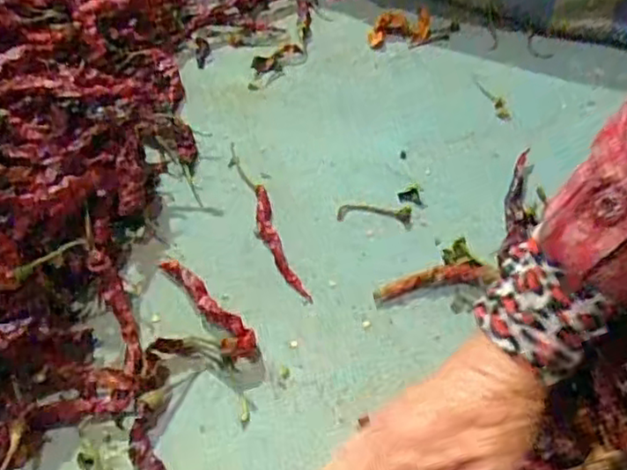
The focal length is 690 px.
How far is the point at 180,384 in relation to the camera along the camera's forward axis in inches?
15.57

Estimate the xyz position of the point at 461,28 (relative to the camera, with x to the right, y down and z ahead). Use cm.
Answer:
(12.4, -17.3, 57.5)

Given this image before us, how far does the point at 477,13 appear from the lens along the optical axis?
56.5 centimetres

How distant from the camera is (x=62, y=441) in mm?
382

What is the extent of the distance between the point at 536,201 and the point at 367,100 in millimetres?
156

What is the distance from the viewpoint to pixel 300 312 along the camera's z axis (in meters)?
0.422

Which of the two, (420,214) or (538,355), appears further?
(420,214)

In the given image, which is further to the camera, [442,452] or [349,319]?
[349,319]

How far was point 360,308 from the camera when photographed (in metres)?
0.420

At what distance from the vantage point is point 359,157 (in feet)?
1.618

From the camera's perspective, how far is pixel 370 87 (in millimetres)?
548

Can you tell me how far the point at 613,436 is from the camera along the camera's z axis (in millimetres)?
330

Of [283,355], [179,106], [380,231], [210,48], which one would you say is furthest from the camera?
[210,48]

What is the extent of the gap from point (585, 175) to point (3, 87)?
1.125 feet

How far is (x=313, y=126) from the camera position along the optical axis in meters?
0.518

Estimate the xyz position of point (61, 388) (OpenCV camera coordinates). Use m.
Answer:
(-0.143, 0.087, 0.396)

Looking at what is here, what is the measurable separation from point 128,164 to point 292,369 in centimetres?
17.7

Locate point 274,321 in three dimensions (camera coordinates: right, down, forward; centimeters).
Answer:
(-2.4, 5.2, 41.6)

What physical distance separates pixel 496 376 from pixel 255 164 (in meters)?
0.255

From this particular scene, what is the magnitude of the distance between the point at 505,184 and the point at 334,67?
181mm

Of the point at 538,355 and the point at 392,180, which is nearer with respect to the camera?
the point at 538,355

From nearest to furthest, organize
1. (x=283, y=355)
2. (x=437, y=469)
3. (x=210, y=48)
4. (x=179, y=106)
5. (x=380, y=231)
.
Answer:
(x=437, y=469) < (x=283, y=355) < (x=380, y=231) < (x=179, y=106) < (x=210, y=48)

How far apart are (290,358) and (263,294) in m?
0.048
